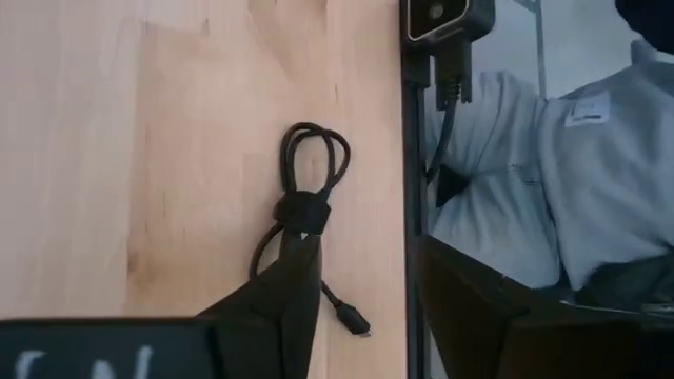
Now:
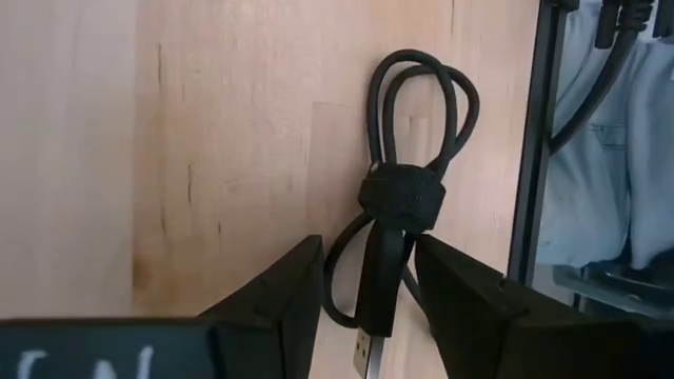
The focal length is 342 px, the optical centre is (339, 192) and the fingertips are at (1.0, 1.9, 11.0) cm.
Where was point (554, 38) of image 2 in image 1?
[416, 105]
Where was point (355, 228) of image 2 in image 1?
[273, 233]
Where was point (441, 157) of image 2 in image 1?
[325, 187]
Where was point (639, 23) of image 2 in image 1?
[455, 95]
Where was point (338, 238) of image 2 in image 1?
[262, 239]
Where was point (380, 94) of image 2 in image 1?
[288, 148]
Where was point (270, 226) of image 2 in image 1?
[217, 231]
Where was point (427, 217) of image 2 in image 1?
[317, 226]
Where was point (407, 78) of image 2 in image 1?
[303, 138]
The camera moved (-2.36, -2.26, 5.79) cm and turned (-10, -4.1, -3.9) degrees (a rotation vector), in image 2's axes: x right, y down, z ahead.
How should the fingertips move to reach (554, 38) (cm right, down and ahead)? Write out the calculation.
Same point in image 1: (416, 105)
Lens distortion: small
Corrected for the turn = (416, 105) rotated by (10, 4.1, 3.9) degrees = (456, 42)
Parallax in x = 456 - 554 = -98 px
Pixels from centre = 456 - 339 = 117 px
Depth = (focal length · move right - pixels from centre · move ahead) / parallax = (342 · (-2.36) - 117 · 5.79) / (-98) = (-807.12 - 677.43) / (-98) = -1484.55 / (-98) = 15.1 cm
Right of the camera = (x - centre x) · depth / focal length = (554 - 339) · 15.1 / 342 = 9.5 cm
Down from the camera = (y - centre y) · depth / focal length = (38 - 192) · 15.1 / 342 = -6.8 cm
From the fingertips = (right, down, depth) - fingertips = (9.5, -6.8, 15.1) - (1.0, 1.9, 11.0) = (8.5, -8.7, 4.1) cm
Would closing now pinch that exact spot? no
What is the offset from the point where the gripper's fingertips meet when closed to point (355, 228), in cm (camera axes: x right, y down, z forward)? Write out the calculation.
Same point in image 1: (273, 233)
Lens distortion: small
Corrected for the turn = (273, 233) rotated by (10, 4.1, 3.9) degrees = (298, 169)
Parallax in y = 169 - 228 = -59 px
Pixels from centre = 169 - 192 = -23 px
Depth = (focal length · move down - pixels from centre · move ahead) / parallax = (342 · (-2.26) - (-23) · 5.79) / (-59) = (-772.92 - (-133.17)) / (-59) = -639.75 / (-59) = 10.8 cm
Right of the camera = (x - centre x) · depth / focal length = (355 - 339) · 10.8 / 342 = 0.5 cm
Down from the camera = (y - centre y) · depth / focal length = (228 - 192) · 10.8 / 342 = 1.1 cm
From the fingertips = (right, down, depth) - fingertips = (0.5, 1.1, 10.8) - (1.0, 1.9, 11.0) = (-0.5, -0.8, -0.2) cm
Would closing now pinch that exact spot? yes
